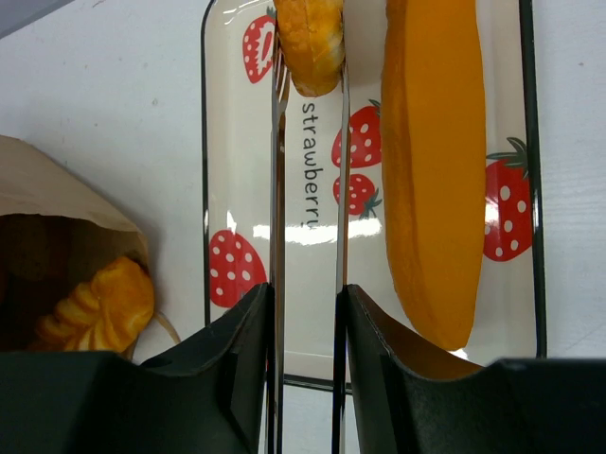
For this image, determine the depth of the spot at pixel (389, 393). A rough figure will do. Use a full sentence.
=> As far as I can tell, the spot at pixel (389, 393) is 7 cm from the camera.
How far is the spot at pixel (390, 100) from where the picture was taken? A rough figure will do. Use a full sentence.
=> The range from the camera to the spot at pixel (390, 100) is 23 cm.
How much distance lies between the spot at pixel (390, 100) and the spot at pixel (389, 393), point to point? A rough figure will do. Use a full sentence.
=> From the spot at pixel (390, 100) to the spot at pixel (389, 393) it is 19 cm.
Quick one: depth of the spot at pixel (241, 425)? A rough figure will do. Use a full sentence.
=> In this image, the depth of the spot at pixel (241, 425) is roughly 9 cm.
Depth of the spot at pixel (375, 432) from the viewer? A rough figure will do. Use a full sentence.
=> The camera is separated from the spot at pixel (375, 432) by 9 cm.
Can you tell how far the spot at pixel (245, 284) is from the camera? A rough figure will do. Use a full sentence.
=> The distance between the lens and the spot at pixel (245, 284) is 34 cm.
